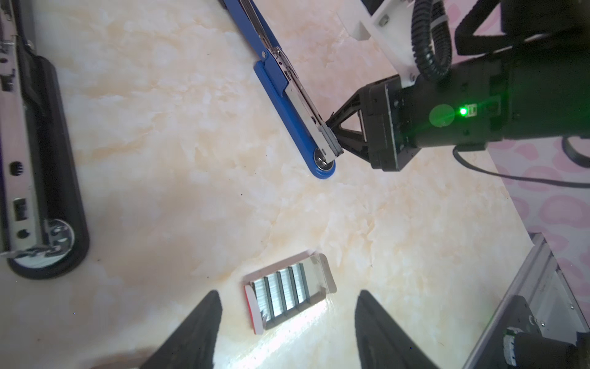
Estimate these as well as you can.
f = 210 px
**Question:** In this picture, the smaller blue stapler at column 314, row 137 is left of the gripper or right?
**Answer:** right

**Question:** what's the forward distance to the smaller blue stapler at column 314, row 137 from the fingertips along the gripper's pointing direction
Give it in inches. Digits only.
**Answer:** 6.7

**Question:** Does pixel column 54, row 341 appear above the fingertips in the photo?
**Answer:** no

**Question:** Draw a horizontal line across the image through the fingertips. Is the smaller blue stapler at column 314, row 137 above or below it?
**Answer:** above

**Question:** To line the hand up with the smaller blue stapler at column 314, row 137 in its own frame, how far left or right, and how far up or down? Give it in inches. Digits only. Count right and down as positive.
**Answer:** [1.3, -1.0]

